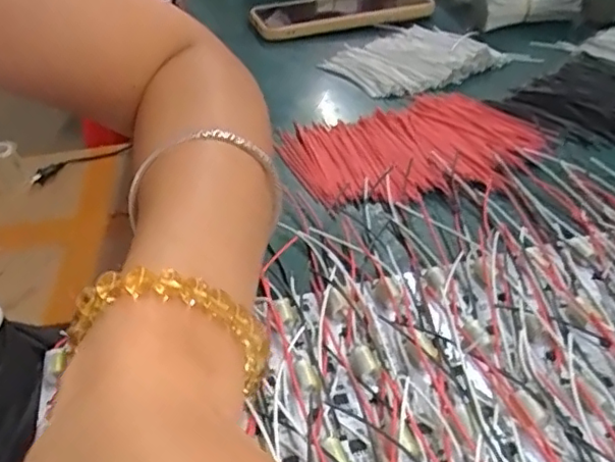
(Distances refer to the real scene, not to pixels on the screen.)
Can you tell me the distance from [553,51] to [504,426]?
38.7cm

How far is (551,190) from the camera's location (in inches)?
12.60

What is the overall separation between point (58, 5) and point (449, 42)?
0.334 metres

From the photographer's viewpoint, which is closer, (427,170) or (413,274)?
(413,274)

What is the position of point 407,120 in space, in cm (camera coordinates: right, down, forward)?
(6.4, -7.0, 39.7)

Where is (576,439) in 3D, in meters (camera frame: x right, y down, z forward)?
(0.085, 0.066, 0.202)

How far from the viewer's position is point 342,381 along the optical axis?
0.229m

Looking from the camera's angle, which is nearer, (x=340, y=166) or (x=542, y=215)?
(x=542, y=215)

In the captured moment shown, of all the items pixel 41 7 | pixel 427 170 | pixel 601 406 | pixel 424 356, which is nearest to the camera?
pixel 601 406

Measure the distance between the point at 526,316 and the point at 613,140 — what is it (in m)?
0.180

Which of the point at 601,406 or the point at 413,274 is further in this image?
the point at 413,274

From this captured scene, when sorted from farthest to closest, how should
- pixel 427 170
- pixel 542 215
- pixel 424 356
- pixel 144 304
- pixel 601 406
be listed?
pixel 427 170 > pixel 542 215 > pixel 424 356 > pixel 601 406 > pixel 144 304

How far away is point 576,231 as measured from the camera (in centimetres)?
28.9

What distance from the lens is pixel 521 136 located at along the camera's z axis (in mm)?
370

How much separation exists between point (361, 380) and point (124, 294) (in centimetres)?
9.7

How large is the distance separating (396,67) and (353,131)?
0.116 meters

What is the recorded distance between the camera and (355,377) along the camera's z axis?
0.229 metres

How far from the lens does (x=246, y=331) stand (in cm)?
18.9

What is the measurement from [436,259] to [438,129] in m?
0.130

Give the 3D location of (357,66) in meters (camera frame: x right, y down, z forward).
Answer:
(0.039, -0.128, 0.487)

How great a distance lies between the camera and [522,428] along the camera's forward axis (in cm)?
20.5

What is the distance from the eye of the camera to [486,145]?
1.198 ft

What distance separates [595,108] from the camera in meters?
0.386
